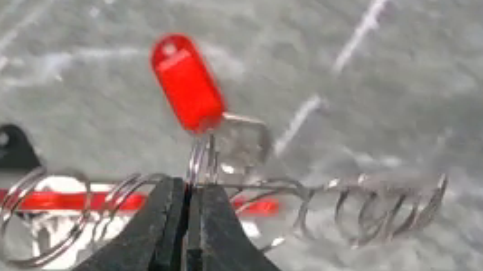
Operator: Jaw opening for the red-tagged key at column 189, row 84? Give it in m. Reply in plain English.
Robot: The estimated width of the red-tagged key at column 189, row 84 is 0.021 m.
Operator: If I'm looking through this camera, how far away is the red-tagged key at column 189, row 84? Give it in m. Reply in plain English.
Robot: The range from the camera to the red-tagged key at column 189, row 84 is 0.315 m.
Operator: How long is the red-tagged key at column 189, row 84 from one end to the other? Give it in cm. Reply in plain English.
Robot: Tip to tip, the red-tagged key at column 189, row 84 measures about 4.8 cm.
